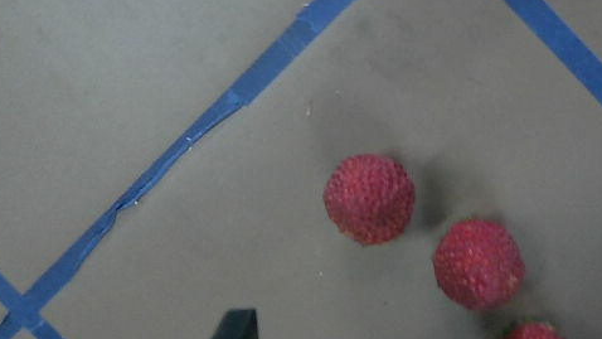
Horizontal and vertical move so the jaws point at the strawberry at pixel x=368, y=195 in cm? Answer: Just 1.8 cm left and 2.6 cm up.
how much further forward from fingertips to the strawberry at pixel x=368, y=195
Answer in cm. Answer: 3.5 cm or so.
